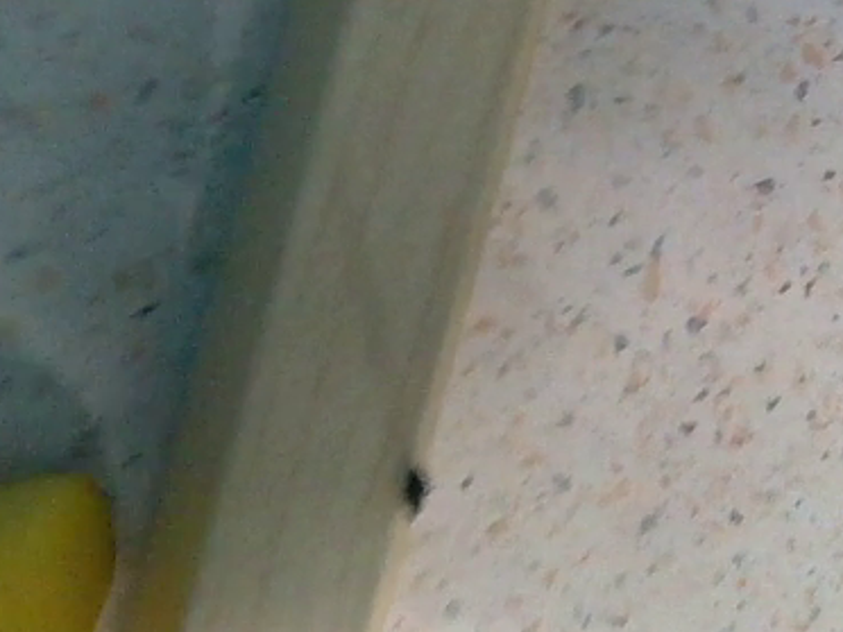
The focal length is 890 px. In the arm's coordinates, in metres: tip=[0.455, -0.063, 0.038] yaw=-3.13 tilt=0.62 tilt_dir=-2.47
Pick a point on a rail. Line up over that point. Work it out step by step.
Rail: at (347, 297)
Going straight down, the gripper lands at: (445, 447)
Error right in the picture ≈ -0.020 m
Error up in the picture ≈ 0.026 m
Picture right, in the arm's axes = (cos(yaw), sin(yaw)) = (cos(-3.13), sin(-3.13)) = (-1.000, -0.012)
Picture up, in the arm's axes = (-sin(yaw), cos(yaw)) = (0.012, -1.000)
Move = error right × picture right + error up × picture up = -0.020 × (-1.000, -0.012) + 0.026 × (0.012, -1.000) = (0.020, -0.026) m
Target = tip + move = (0.455, -0.063) + (0.020, -0.026) = (0.475, -0.089) m
Length of the move = √(0.020² + (-0.026)²) = 0.033 m
Lined up already (within 0.02 m)? 0.033 ≥ 0.02, so no
